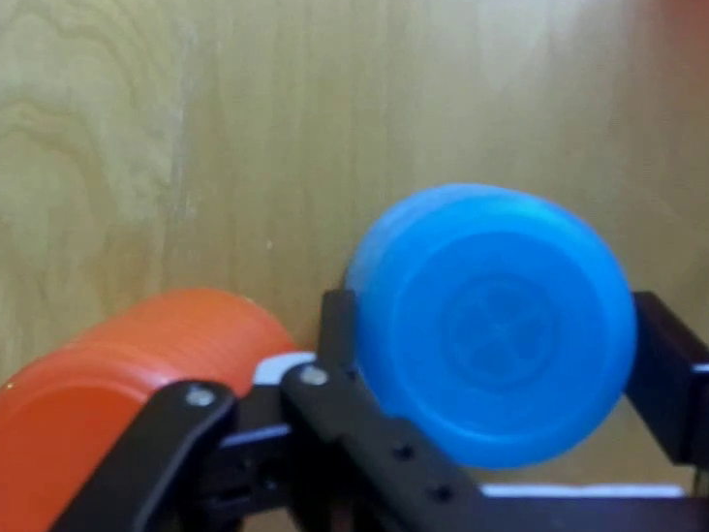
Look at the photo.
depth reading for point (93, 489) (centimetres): 9.3
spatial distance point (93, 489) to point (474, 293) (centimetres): 8.7
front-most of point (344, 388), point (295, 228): point (344, 388)
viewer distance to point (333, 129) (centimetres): 22.9
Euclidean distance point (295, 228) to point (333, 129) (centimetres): 3.4
